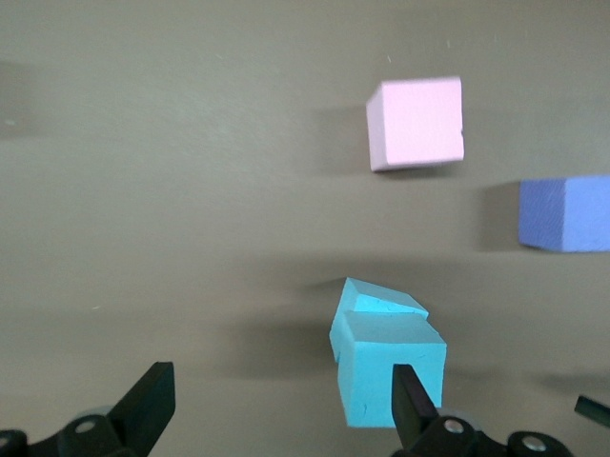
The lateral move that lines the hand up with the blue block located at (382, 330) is 0.062 meters to the right.
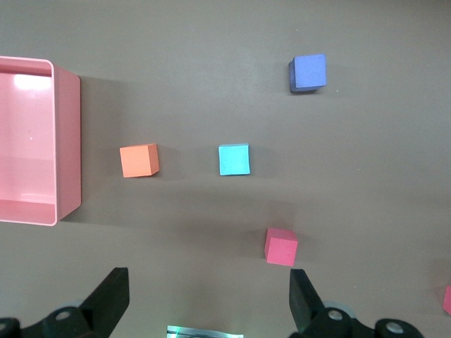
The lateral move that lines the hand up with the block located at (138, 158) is 0.174 meters to the left.
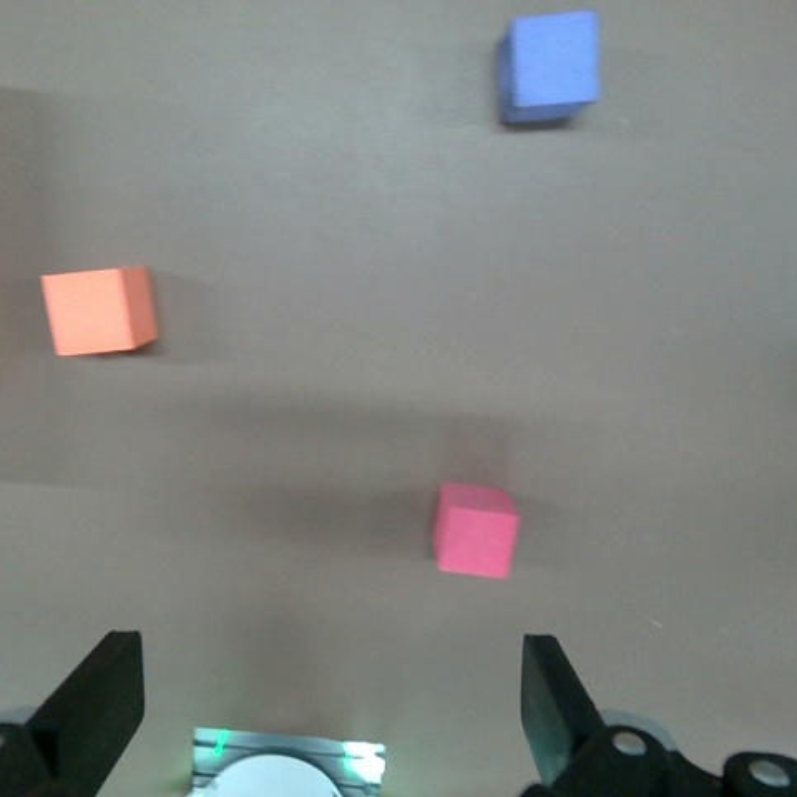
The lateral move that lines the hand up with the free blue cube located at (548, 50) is 0.131 meters to the right.
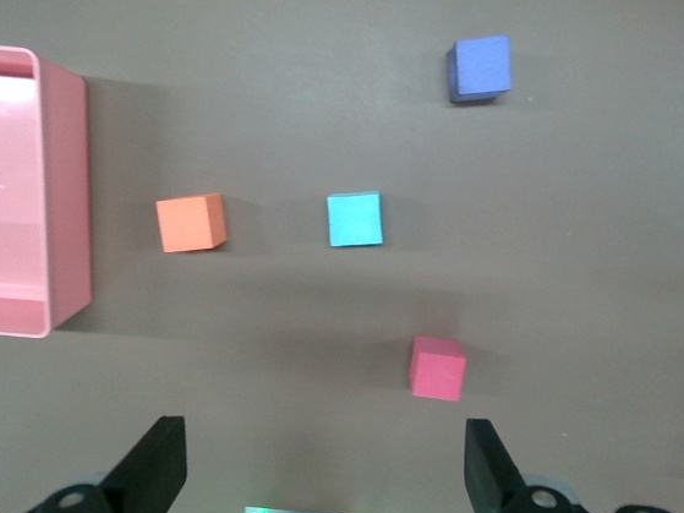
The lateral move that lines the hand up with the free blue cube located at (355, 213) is 0.007 meters to the right.
